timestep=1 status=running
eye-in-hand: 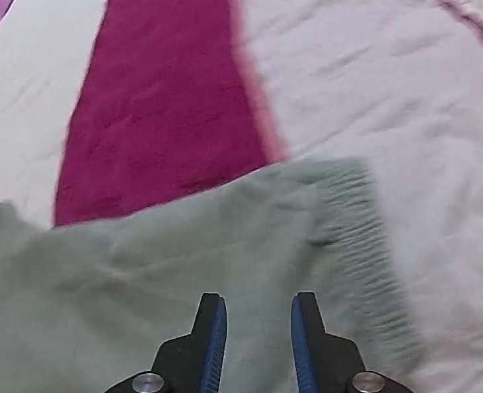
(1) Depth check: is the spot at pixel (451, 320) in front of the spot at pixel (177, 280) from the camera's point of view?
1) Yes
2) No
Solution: 1
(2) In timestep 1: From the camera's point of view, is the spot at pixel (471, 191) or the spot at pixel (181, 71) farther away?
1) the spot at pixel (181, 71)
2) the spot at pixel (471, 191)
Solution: 1
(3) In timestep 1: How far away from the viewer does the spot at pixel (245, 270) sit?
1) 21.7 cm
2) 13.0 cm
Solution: 1
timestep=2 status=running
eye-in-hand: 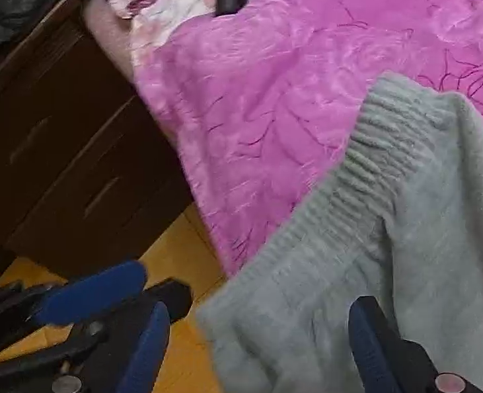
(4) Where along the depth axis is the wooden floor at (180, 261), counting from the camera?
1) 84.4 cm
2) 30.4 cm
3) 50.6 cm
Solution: 1
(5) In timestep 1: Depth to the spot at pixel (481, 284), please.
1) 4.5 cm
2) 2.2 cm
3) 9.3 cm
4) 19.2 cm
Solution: 4
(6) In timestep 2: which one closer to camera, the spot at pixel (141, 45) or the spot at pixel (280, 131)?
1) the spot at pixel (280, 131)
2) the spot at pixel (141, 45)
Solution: 1
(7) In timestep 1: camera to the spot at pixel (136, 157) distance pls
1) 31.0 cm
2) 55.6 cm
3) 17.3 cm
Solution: 1
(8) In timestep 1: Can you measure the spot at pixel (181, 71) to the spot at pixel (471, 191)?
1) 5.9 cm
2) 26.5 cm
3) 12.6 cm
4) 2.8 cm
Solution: 2
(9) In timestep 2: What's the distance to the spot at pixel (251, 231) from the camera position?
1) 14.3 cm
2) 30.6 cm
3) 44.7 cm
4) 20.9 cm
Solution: 4
